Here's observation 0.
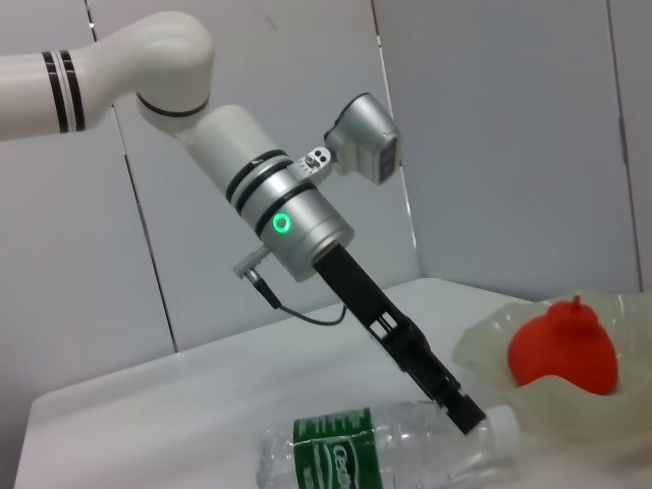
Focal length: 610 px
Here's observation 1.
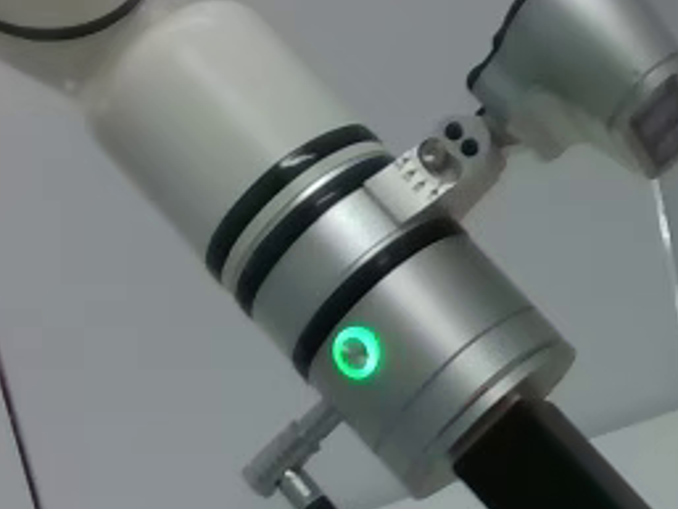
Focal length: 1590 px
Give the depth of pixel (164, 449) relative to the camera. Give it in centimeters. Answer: 89.0 centimeters
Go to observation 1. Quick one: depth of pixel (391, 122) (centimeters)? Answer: 93.2 centimeters
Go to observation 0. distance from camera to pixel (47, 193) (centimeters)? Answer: 78.8 centimeters
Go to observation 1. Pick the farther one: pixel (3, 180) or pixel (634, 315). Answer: Pixel (634, 315)
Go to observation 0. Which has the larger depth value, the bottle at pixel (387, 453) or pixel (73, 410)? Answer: Pixel (73, 410)
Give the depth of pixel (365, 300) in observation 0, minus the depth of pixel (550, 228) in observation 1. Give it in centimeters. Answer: -56.1 centimeters
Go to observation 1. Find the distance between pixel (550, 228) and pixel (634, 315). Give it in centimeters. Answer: 8.2 centimeters
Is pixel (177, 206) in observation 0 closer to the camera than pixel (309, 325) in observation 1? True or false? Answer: False
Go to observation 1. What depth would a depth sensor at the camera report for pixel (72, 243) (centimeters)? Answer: 87.0 centimeters
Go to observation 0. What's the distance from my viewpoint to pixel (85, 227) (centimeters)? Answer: 80.8 centimeters
